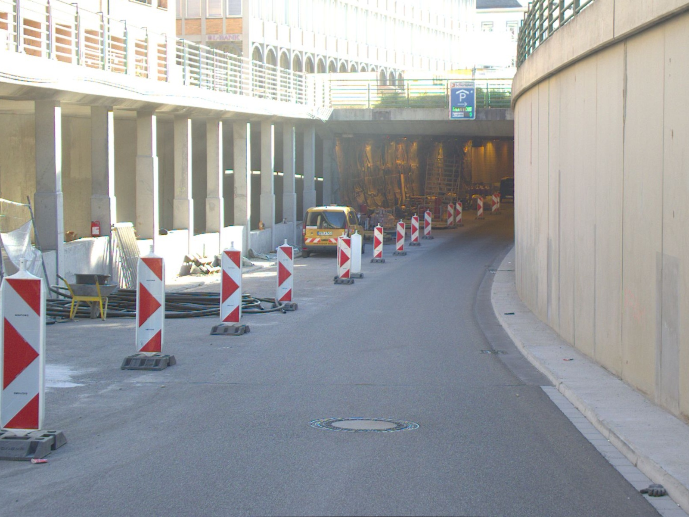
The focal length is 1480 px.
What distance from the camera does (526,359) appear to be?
17.5 m

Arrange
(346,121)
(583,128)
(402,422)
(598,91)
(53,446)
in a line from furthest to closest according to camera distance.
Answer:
(346,121) > (583,128) > (598,91) > (402,422) > (53,446)

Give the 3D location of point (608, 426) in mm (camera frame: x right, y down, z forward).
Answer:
(2027, 1281, 11318)

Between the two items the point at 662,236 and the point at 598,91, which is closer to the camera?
the point at 662,236

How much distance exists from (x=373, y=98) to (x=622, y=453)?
59.2 metres

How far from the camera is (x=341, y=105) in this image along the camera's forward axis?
69.2 m

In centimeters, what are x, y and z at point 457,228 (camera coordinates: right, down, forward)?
(534, -142, 6966)

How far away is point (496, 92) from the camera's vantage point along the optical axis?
64858 millimetres

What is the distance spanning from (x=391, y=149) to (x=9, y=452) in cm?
6680

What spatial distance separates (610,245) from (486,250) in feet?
132

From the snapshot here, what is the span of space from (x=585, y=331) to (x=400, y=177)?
60454 millimetres

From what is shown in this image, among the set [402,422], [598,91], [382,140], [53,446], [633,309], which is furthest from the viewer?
[382,140]

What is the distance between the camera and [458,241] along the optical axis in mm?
60786

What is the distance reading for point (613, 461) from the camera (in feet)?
32.3

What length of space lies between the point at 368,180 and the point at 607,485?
61.6m

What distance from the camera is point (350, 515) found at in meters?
7.92

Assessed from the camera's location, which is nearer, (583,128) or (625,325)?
(625,325)

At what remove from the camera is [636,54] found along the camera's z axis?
44.7ft

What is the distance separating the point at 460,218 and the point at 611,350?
55891 millimetres

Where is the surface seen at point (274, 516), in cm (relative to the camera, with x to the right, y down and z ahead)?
(-37, 137, 788)

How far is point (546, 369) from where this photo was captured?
1626cm

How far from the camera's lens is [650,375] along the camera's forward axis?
1290 centimetres

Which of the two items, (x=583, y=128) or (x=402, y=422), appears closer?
(x=402, y=422)
